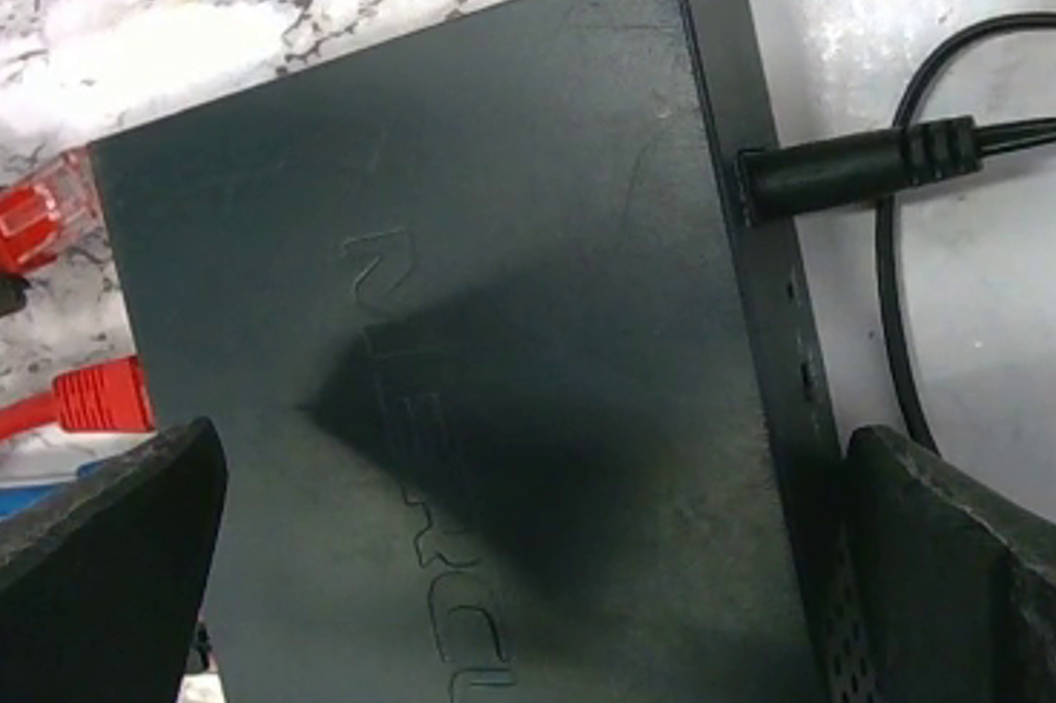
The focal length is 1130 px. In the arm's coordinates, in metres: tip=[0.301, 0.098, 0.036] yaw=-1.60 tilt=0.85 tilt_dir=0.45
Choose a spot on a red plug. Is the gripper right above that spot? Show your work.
Red plug: pixel (35, 216)
Where the gripper would land: (527, 456)
Error right in the picture: about -0.086 m
Error up in the picture: about 0.031 m
Picture right, in the arm's axes = (cos(yaw), sin(yaw)) = (cos(-1.60), sin(-1.60)) = (-0.029, -1.000)
Picture up, in the arm's axes = (-sin(yaw), cos(yaw)) = (1.000, -0.029)
Move = error right * picture right + error up * picture up = -0.086 * (-0.029, -1.000) + 0.031 * (1.000, -0.029) = (0.033, 0.085) m
New position = tip + move = (0.301, 0.098) + (0.033, 0.085) = (0.334, 0.183) m
Distance to move = sqrt(0.033^2 + 0.085^2) = 0.091 m
Lined up (within 0.02 m)? 0.091 >= 0.02, so no
